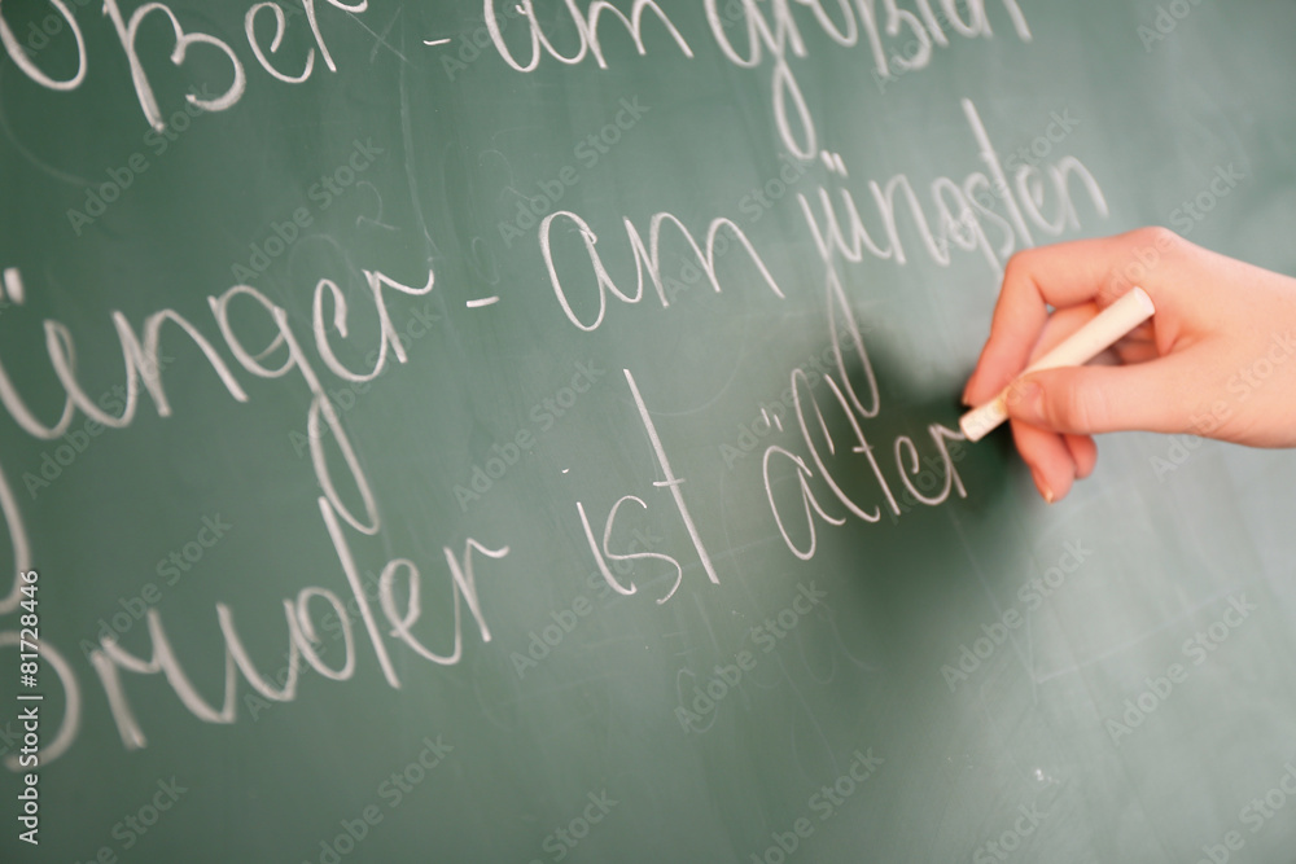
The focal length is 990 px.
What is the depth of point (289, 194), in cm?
28.2
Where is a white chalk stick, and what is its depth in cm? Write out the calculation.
Pixel: (1068, 355)
Edges: (964, 430), (1151, 298)
Apparent span = √((1151 - 964)² + (430 - 298)²) = 229 px
True span ≈ 7.3 cm
Distance = focal length · true span / apparent span = 990 · 7.3 / 229 = 31.6 cm
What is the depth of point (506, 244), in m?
0.30
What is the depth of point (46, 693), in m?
0.25
